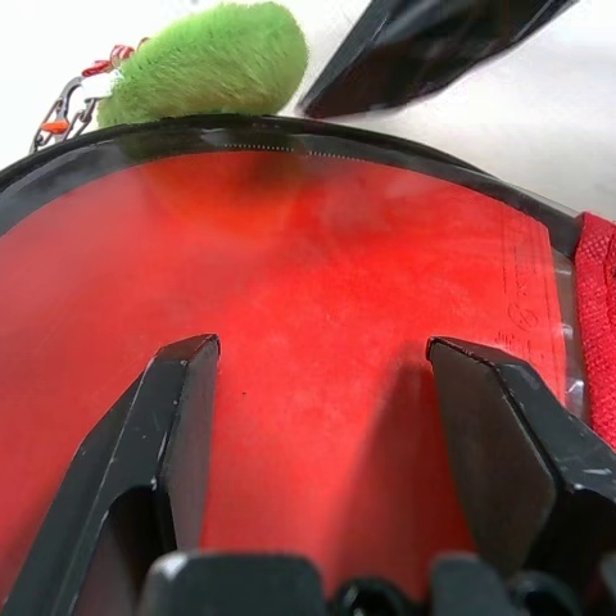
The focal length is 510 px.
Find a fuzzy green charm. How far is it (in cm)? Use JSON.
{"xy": [234, 58], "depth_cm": 14.7}
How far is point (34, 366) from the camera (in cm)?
10.6
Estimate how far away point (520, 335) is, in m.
0.118
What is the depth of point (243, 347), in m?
0.117
